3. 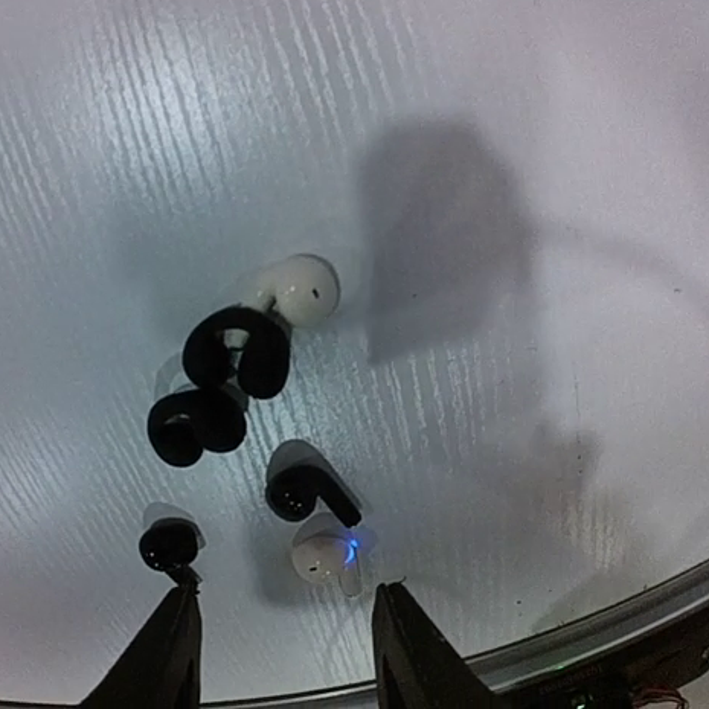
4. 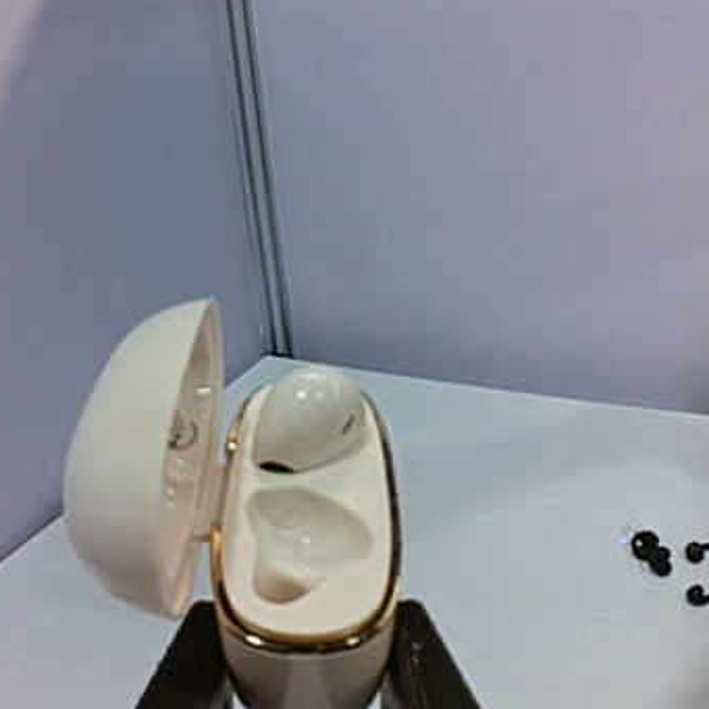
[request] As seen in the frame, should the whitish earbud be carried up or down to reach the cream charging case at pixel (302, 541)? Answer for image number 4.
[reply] down
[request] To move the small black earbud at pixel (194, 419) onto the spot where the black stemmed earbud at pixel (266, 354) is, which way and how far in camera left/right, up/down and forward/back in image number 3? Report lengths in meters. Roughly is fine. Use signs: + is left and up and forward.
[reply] [-0.02, 0.02, 0.00]
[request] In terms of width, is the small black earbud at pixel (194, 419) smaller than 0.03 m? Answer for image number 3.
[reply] Yes
